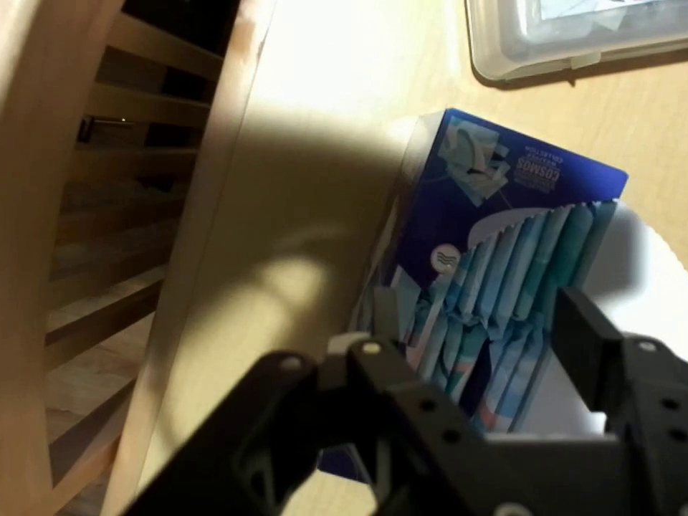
measured depth of point column 102, row 85	35 cm
shallower of point column 455, row 448 and point column 416, row 76	Point column 455, row 448
point column 355, row 139 z-depth	38 cm
depth order point column 628, row 475 vs point column 609, row 269 - farther	Point column 609, row 269
point column 44, row 279 depth from viewpoint	35 cm
distance from point column 355, row 139 to point column 628, row 475	32 cm
